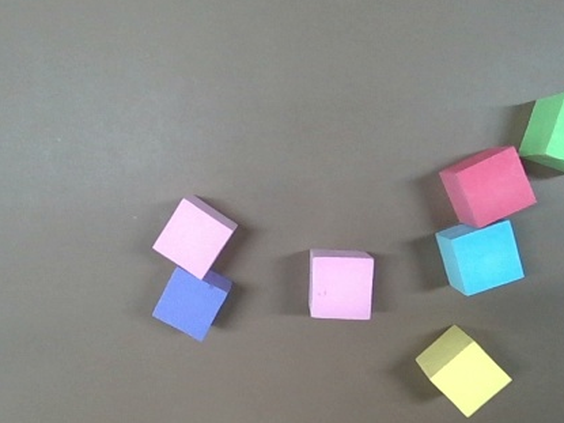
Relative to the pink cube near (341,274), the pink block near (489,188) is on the right in the image.
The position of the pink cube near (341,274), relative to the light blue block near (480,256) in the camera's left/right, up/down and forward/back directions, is 0.136 m to the left, 0.017 m down and 0.008 m forward.
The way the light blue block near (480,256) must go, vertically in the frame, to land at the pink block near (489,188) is up.
